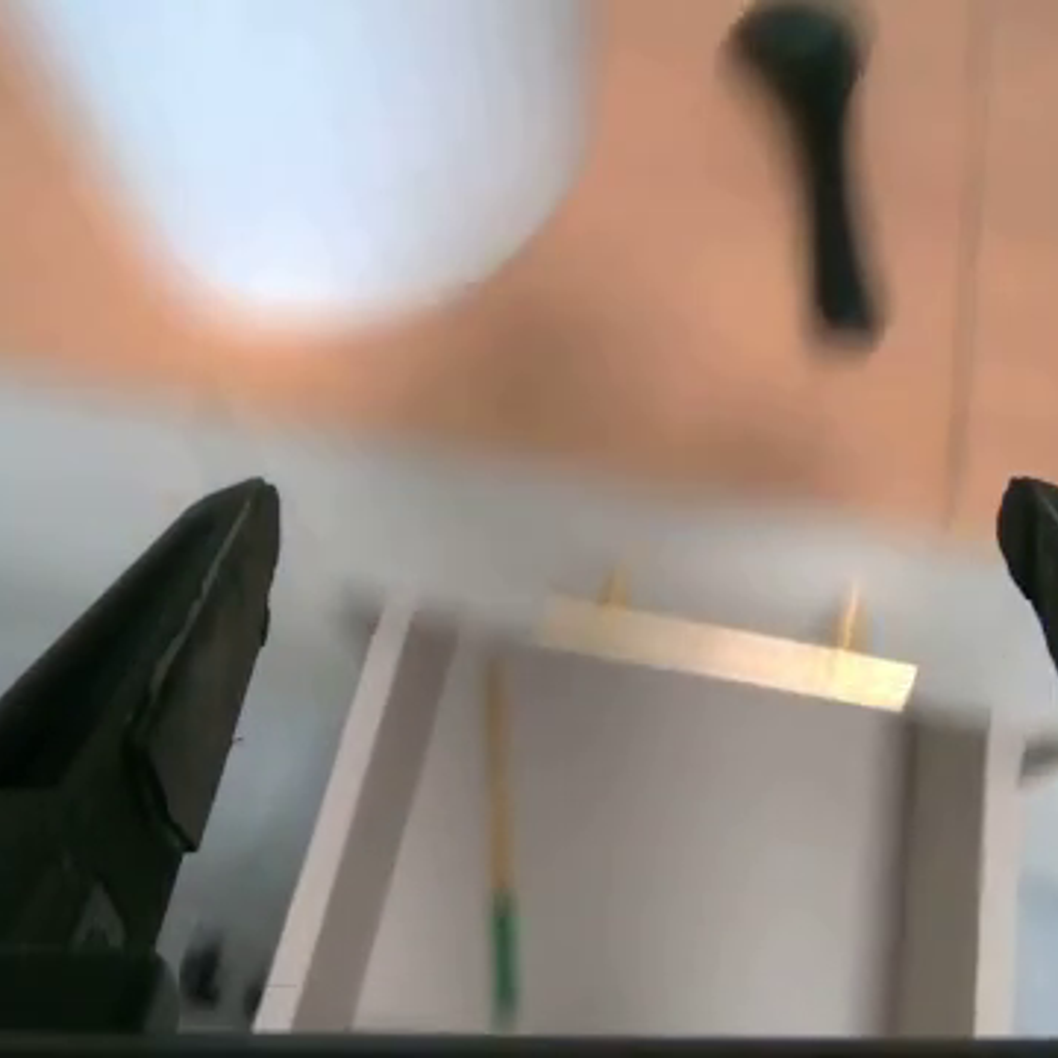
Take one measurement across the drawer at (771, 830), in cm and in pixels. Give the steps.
Real size ≈ 35.7 cm
Endpoints: (319, 816), (1018, 839)
Size in the image = sqrt((1018 - 319)^2 + (839 - 816)^2) = 699 px
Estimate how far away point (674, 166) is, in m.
0.313
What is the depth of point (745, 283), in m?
0.289
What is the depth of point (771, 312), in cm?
28.3
